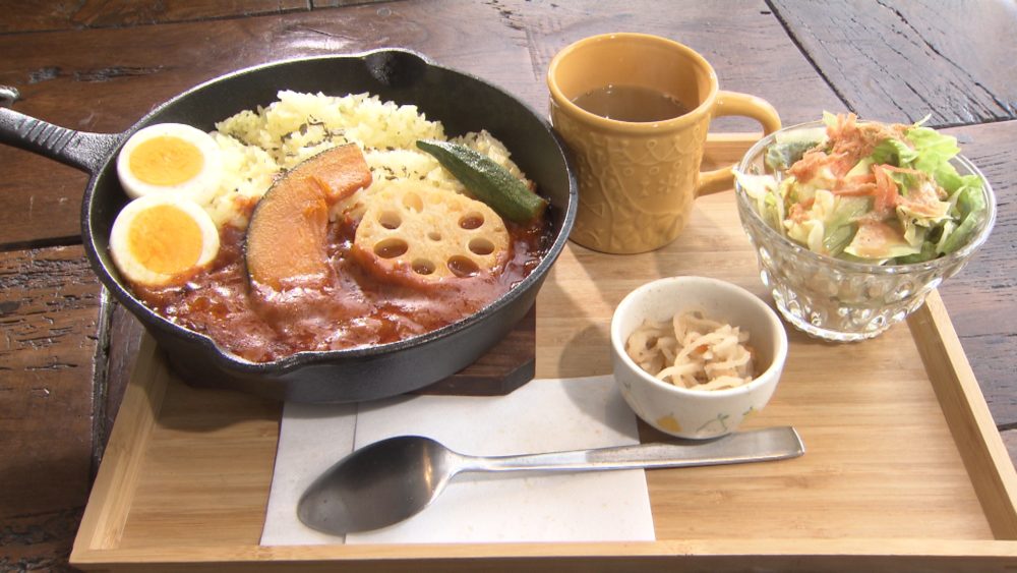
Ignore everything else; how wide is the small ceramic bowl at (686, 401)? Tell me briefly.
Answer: About 6.5 centimeters across.
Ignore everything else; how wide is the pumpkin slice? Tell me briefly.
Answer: About 3.1 centimeters across.
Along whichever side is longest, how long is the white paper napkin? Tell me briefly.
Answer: About 14.1 centimeters.
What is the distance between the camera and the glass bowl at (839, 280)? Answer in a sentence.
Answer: It's roughly 45.2 centimeters from the lens.
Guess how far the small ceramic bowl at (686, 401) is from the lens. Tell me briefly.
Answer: Maybe 41.6 centimeters.
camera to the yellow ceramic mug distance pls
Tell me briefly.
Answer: Maybe 49.0 centimeters.
